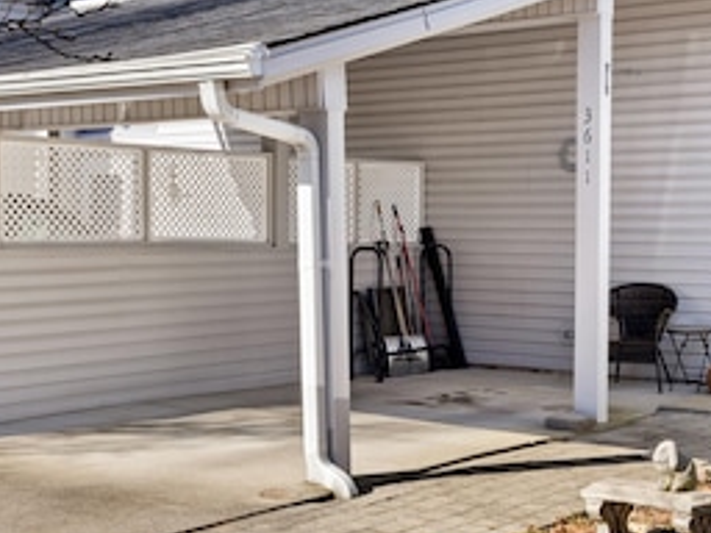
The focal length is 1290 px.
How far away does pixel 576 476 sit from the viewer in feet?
23.6

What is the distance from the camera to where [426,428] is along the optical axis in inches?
342

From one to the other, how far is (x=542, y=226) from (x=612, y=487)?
5851 millimetres

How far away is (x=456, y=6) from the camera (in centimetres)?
726

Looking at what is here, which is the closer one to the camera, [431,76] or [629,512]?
[629,512]

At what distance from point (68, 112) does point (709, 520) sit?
4.38 meters

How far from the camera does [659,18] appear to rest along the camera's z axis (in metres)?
10.4

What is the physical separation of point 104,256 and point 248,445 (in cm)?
232

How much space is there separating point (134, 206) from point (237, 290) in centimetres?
117

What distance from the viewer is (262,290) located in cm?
1093

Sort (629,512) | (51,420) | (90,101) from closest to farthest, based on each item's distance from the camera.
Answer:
1. (629,512)
2. (90,101)
3. (51,420)

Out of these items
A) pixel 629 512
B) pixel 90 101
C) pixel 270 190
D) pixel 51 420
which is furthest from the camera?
pixel 270 190

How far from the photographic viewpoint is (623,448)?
7924mm

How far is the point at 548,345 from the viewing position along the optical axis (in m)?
11.5

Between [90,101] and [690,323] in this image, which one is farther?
[690,323]

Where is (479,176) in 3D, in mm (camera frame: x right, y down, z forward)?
(1144, -834, 11817)

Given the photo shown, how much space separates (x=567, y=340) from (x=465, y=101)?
7.94 feet

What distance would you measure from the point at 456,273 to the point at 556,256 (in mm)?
1105

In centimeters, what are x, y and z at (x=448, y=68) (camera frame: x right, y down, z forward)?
(87, -186, 1199)

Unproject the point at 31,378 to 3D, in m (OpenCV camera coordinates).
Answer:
(-2.27, 0.79, 9.35)

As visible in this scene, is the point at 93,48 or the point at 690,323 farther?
the point at 690,323

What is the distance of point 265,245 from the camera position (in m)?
11.1

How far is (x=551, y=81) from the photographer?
446 inches
